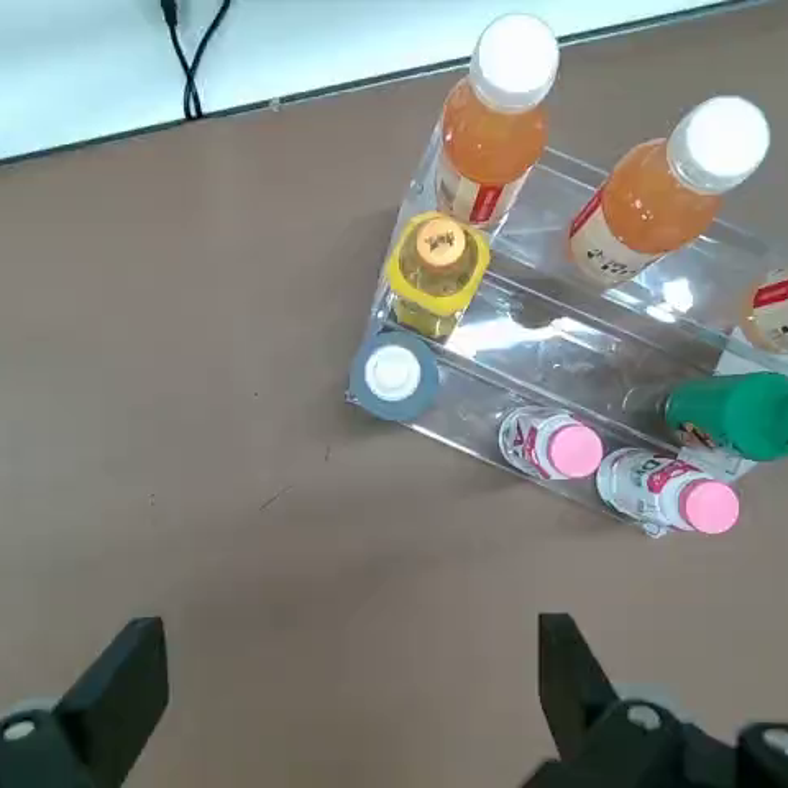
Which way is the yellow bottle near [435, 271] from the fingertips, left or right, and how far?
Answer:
right by 3.3 centimeters
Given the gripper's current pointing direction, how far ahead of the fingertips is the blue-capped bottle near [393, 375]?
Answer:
30.5 centimeters
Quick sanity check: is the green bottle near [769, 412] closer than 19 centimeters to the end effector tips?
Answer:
no
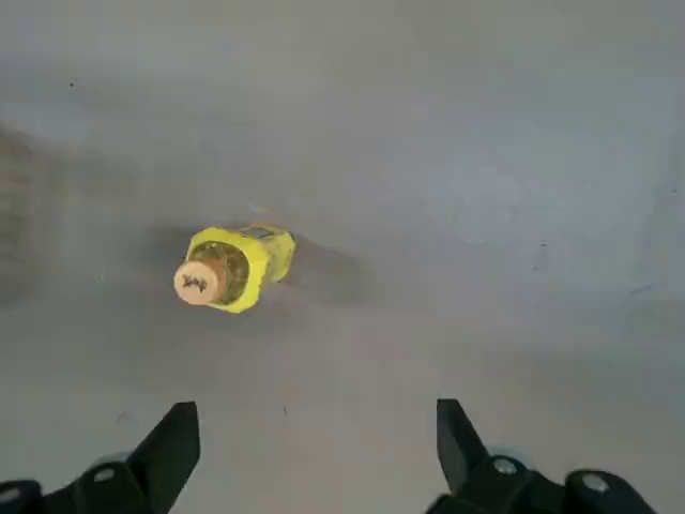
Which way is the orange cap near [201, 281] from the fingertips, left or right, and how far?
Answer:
left by 8.3 centimeters
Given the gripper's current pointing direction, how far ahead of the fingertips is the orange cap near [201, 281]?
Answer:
11.4 centimeters
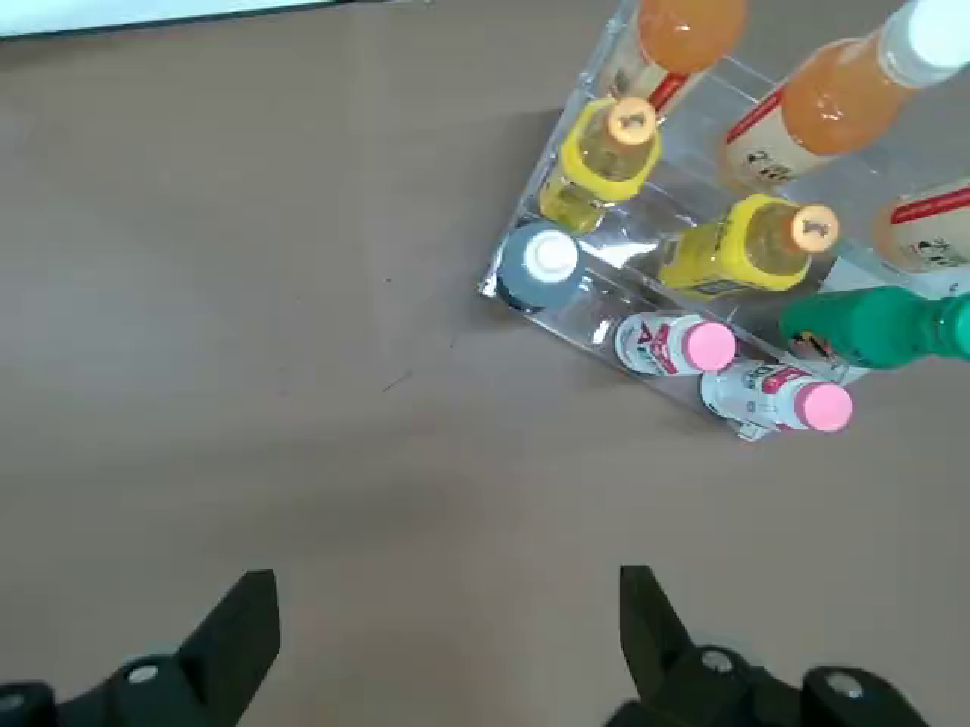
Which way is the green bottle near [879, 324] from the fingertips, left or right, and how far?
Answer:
right by 30.3 centimeters
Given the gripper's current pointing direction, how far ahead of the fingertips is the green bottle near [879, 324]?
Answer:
29.1 centimeters
